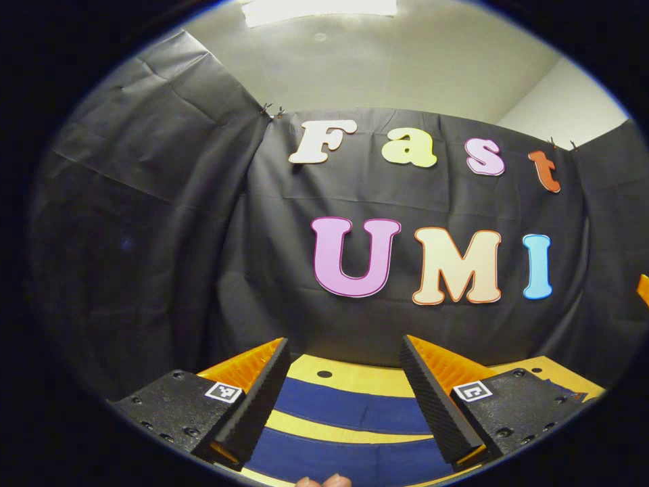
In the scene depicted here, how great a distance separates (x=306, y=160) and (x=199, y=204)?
0.441 m

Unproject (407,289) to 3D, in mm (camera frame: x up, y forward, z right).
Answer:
(-159, 611, 251)

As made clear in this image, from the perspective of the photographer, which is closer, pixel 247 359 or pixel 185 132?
pixel 247 359

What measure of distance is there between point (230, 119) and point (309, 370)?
112.5 cm

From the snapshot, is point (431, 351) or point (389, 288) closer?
point (431, 351)

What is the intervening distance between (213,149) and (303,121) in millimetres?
452

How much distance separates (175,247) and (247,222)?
0.312m

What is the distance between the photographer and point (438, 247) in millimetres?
604

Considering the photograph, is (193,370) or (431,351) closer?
(431,351)

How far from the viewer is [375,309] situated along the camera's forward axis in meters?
0.627

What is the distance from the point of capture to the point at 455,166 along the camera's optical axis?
0.648 metres

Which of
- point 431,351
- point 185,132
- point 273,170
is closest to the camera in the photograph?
point 431,351

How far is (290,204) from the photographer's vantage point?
30.09 inches

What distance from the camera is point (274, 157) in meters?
0.836

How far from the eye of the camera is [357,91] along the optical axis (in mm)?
1119

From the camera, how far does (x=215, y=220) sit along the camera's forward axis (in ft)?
2.408

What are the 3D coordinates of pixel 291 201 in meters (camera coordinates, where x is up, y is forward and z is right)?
(0.171, 0.766, -0.121)

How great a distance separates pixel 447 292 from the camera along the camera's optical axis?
577 millimetres

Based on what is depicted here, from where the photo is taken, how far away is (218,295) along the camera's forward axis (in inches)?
30.70

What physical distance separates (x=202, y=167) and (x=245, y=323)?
2.216 ft

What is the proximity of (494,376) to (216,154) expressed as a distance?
0.889 meters

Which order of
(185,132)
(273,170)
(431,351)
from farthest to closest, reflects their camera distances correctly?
1. (273,170)
2. (185,132)
3. (431,351)

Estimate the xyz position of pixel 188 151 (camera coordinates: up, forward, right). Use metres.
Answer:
(0.338, 0.543, -0.451)
